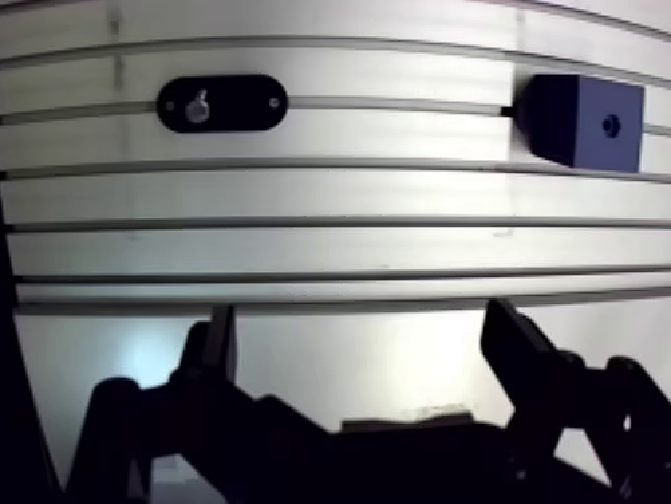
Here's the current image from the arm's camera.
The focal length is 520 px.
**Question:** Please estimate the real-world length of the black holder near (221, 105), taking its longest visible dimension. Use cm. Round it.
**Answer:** It comes to about 10 cm.

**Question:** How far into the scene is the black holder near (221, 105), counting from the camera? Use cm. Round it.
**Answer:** The black holder near (221, 105) sits about 39 cm away.

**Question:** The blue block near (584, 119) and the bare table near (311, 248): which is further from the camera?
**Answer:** The bare table.

